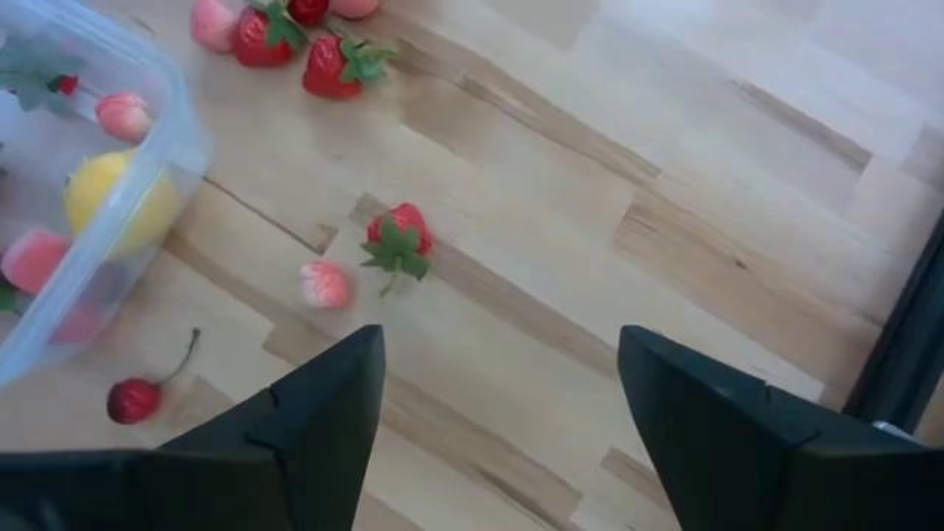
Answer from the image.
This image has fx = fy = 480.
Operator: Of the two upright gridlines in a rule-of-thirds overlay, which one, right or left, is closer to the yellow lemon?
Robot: left
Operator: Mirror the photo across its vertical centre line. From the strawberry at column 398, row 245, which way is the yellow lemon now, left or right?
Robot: right
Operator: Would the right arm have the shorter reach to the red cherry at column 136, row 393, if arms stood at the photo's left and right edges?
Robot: no
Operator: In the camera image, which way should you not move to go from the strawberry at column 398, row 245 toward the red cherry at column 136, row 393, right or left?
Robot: right
